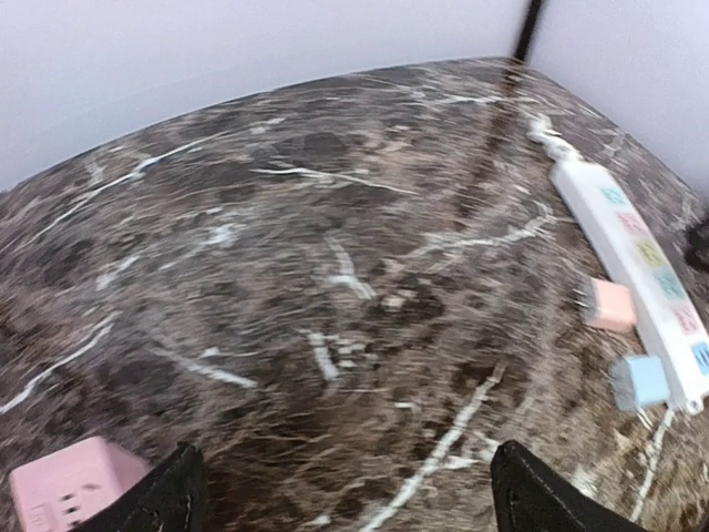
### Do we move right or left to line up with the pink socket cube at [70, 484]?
left

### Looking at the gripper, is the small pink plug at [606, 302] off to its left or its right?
right

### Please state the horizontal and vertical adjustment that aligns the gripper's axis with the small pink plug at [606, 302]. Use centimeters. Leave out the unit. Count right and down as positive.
[22.2, 5.1]

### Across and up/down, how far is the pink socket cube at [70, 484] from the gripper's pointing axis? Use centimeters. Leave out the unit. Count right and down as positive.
[-12.5, 5.0]

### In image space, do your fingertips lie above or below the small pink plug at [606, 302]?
below

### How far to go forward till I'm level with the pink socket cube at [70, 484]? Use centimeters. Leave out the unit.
0.6

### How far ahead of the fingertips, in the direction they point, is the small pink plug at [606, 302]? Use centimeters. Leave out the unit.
17.7

